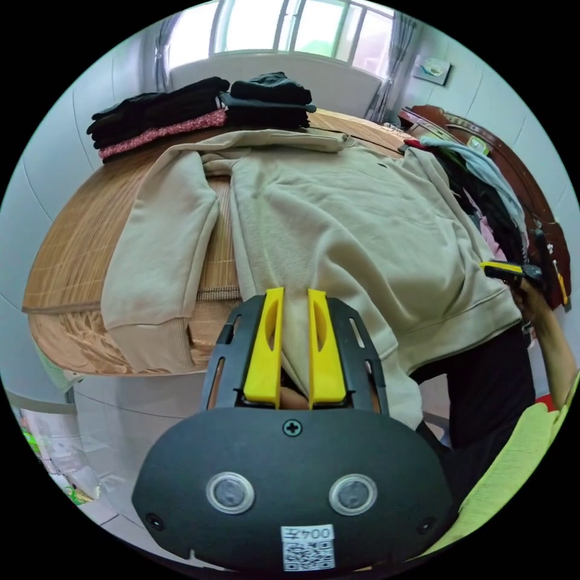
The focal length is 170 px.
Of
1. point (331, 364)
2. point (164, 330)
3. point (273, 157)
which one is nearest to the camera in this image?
point (331, 364)

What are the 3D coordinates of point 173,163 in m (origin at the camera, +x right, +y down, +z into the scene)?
(-0.246, -0.275, 0.238)

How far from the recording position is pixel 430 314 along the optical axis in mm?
266

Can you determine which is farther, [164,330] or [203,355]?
[203,355]

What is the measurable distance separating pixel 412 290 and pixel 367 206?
0.180 m

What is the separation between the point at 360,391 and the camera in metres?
0.062

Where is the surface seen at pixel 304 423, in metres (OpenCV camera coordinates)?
(0.005, 0.043, 0.048)

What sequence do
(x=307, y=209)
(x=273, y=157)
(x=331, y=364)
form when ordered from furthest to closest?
(x=273, y=157), (x=307, y=209), (x=331, y=364)

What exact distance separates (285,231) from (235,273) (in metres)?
0.084

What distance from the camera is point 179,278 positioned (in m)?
0.169

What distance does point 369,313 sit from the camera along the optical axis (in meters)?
0.168

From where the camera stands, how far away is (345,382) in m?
0.067

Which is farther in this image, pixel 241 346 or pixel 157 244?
pixel 157 244

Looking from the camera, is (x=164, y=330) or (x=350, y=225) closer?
(x=164, y=330)

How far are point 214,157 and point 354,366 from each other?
442mm

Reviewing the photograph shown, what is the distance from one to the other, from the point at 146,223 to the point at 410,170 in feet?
2.512

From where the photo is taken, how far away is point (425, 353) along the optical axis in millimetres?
268

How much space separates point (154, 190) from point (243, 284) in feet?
0.974

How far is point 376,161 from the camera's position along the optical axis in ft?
1.414

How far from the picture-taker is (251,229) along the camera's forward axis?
7.93 inches

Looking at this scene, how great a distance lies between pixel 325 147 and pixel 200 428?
0.582m

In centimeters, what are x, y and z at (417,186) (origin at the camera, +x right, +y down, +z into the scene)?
(40.5, -34.7, 39.0)

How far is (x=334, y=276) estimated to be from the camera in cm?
17.3
